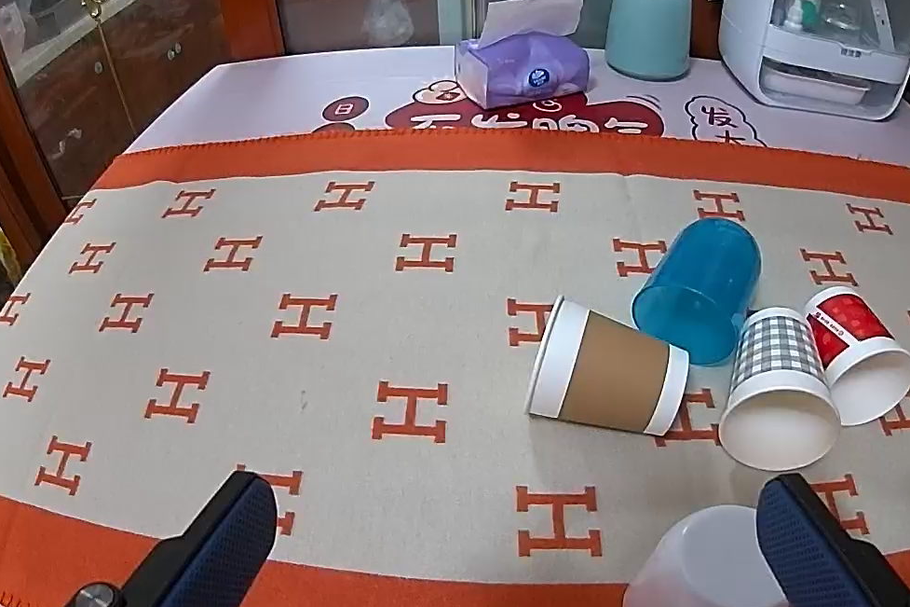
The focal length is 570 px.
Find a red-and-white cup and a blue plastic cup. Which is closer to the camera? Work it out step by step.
Red-and-white cup: pixel (858, 351), depth ≈ 30.0 cm
Blue plastic cup: pixel (699, 282), depth ≈ 34.3 cm
Compare the depths: 30.0 < 34.3
Answer: red-and-white cup
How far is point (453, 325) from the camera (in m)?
0.396
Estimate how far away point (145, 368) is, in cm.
36.4
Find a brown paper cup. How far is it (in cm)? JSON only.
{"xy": [606, 370], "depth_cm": 30.4}
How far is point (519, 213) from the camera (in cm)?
48.0
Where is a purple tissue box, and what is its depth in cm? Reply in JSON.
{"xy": [522, 72], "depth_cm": 59.4}
